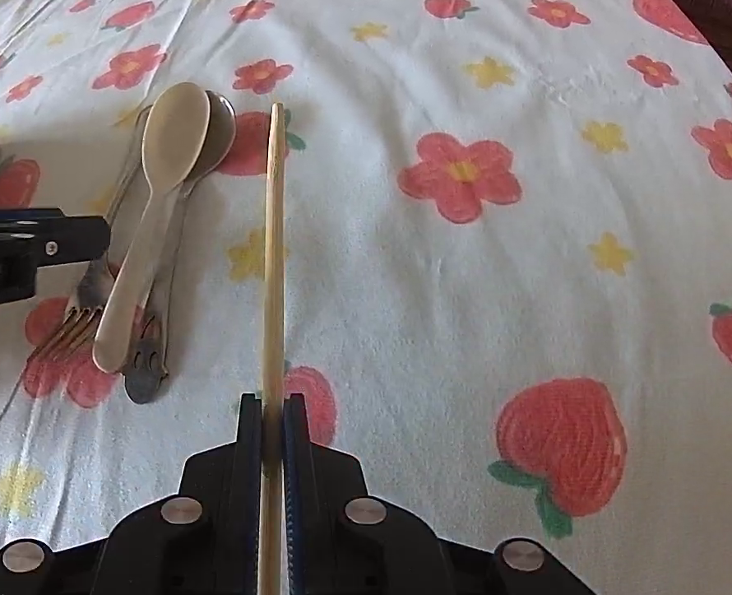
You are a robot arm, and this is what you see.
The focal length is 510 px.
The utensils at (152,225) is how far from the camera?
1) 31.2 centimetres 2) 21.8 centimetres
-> 2)
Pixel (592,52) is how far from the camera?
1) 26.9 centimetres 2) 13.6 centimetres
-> 1)
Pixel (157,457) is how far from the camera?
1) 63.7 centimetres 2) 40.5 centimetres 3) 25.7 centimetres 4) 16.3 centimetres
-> 4)
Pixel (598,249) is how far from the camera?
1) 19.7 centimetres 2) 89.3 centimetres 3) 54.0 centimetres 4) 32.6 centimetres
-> 1)
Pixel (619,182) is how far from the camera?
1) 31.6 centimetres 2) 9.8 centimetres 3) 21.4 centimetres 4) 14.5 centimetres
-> 3)
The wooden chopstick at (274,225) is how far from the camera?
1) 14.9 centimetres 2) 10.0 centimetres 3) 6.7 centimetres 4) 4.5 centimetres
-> 1)
